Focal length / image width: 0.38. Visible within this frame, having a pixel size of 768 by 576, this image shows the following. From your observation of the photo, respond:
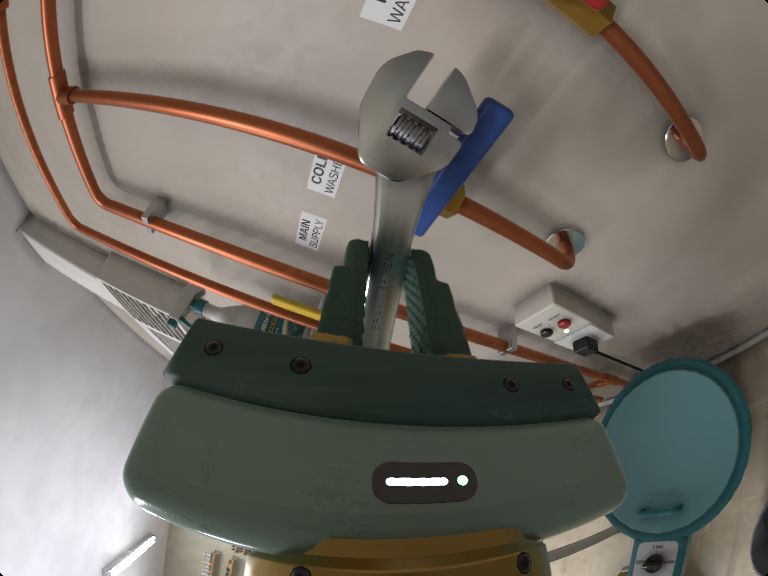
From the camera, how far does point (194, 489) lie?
0.100 ft

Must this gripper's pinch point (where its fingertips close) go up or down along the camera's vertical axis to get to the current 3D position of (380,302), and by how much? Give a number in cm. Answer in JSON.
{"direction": "down", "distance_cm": 2.2}

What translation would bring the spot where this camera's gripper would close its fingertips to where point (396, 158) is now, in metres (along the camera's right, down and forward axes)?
(0.004, -0.044, -0.030)

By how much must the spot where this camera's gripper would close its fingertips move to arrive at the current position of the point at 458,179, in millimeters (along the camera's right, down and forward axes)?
(46, -55, 20)

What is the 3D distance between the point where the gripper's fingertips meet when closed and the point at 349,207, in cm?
20.1

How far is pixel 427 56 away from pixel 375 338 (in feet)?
0.493

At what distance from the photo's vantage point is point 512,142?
8.79 inches

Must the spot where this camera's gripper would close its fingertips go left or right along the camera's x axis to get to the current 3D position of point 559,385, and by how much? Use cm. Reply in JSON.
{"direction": "right", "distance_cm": 4.7}

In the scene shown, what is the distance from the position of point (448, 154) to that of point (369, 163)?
0.037 m

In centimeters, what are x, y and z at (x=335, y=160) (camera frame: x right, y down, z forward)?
(-4.1, -10.8, 22.5)

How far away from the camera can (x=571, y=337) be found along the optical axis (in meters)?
0.413

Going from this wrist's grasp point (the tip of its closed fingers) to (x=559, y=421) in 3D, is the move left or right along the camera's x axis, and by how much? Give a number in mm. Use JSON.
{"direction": "right", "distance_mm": 43}

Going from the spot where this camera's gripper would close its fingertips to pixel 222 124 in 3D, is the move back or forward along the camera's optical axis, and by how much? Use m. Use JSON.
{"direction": "forward", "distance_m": 0.046}

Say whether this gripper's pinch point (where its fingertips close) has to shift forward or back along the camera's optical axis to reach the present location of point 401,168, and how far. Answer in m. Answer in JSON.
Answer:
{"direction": "back", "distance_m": 0.028}

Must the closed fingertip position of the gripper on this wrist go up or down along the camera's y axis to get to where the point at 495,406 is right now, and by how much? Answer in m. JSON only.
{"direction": "down", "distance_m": 0.041}

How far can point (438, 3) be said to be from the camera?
0.441ft

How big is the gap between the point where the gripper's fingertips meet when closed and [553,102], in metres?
0.203

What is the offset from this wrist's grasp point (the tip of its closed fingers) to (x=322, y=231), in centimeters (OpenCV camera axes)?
(-8.4, -6.1, 22.2)

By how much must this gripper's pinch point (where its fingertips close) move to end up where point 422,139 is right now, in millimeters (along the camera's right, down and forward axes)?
(16, -54, -33)

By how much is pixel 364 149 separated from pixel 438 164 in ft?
0.114
